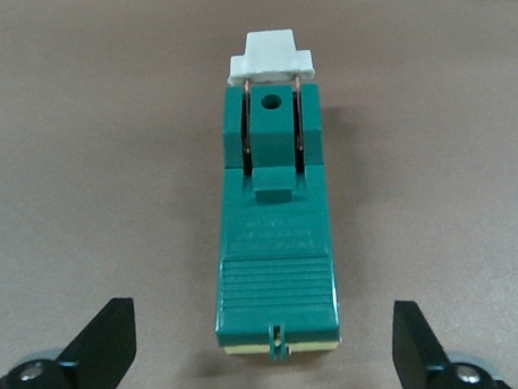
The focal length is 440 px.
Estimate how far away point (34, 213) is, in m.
0.21
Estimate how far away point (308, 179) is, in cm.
18.0
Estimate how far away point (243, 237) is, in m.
0.17
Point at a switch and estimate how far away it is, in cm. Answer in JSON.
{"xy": [274, 235], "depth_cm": 16.7}
